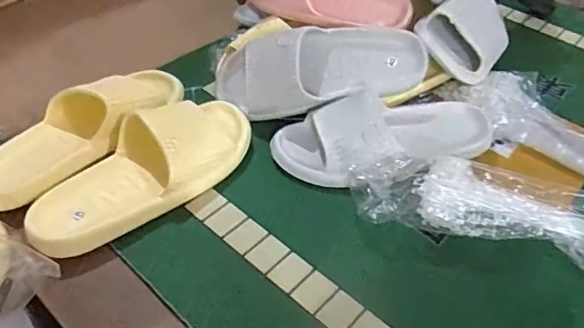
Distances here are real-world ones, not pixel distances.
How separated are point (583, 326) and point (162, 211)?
0.423m

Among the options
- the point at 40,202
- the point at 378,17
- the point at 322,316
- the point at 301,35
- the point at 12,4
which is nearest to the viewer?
the point at 322,316

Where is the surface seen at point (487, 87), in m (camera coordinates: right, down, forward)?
(0.267, -0.104, 0.662)

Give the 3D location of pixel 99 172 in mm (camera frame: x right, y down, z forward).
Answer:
(-205, 9, 515)

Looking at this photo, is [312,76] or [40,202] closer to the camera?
[40,202]

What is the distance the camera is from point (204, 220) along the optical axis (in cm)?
50.9

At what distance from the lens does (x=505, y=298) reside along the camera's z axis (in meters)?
0.473

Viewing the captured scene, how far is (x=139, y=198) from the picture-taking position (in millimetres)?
498

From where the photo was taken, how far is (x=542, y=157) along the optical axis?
0.600 m

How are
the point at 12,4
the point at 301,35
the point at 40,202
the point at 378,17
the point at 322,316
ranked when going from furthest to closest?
1. the point at 12,4
2. the point at 378,17
3. the point at 301,35
4. the point at 40,202
5. the point at 322,316

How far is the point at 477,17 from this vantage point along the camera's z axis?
665 mm

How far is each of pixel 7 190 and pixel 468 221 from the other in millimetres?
467

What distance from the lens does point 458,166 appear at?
0.521m

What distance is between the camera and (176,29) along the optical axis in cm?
88.3

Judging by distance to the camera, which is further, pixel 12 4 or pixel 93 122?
pixel 12 4

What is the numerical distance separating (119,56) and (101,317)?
1.701 feet

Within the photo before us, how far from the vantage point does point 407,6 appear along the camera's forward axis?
65.9cm

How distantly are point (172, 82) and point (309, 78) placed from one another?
0.579 feet

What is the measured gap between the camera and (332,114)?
56.3 cm

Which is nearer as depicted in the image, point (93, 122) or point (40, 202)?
point (40, 202)

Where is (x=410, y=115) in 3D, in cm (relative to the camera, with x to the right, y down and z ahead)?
(14.7, -6.0, 60.2)

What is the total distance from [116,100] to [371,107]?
288 millimetres

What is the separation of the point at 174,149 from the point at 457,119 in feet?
1.134
